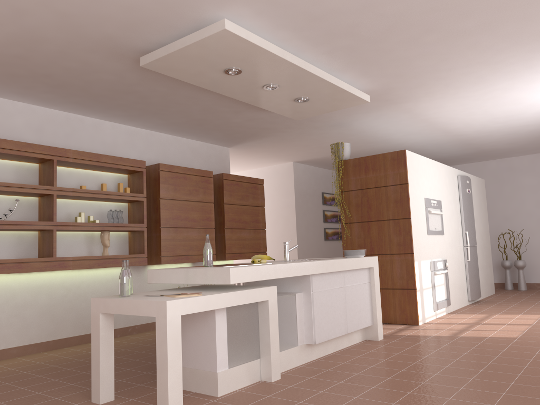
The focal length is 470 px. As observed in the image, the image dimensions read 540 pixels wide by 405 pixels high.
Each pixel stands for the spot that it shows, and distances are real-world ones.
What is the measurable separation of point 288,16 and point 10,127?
307cm

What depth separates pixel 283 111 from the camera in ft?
16.2

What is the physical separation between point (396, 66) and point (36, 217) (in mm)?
3746

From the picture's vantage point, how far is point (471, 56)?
4.05 m

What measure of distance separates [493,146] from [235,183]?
4.51 metres

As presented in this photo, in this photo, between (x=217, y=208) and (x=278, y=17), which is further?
(x=217, y=208)

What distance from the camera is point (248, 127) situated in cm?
603

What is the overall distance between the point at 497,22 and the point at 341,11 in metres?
1.23

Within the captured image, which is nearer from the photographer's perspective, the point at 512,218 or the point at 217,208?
the point at 217,208

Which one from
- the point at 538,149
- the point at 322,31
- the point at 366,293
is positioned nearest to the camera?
the point at 322,31

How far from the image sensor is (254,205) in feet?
22.7

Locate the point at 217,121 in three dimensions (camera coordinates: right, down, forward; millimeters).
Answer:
(-640, -987, 5704)

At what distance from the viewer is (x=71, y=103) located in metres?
4.80

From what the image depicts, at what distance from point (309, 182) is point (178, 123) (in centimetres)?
370

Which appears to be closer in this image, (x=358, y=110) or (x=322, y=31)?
(x=322, y=31)

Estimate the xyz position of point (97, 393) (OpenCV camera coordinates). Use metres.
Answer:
(-1.07, 1.18, 2.90)

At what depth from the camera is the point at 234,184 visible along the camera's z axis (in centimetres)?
661

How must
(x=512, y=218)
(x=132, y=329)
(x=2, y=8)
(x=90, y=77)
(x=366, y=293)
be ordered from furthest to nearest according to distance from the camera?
(x=512, y=218) → (x=132, y=329) → (x=366, y=293) → (x=90, y=77) → (x=2, y=8)

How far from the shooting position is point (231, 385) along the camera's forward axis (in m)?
3.03

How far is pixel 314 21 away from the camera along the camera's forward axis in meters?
3.32

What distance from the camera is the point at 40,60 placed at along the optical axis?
377 cm

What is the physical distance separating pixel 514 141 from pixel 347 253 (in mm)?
4665

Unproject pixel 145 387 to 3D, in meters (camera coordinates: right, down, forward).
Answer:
(-0.85, 1.27, 3.20)
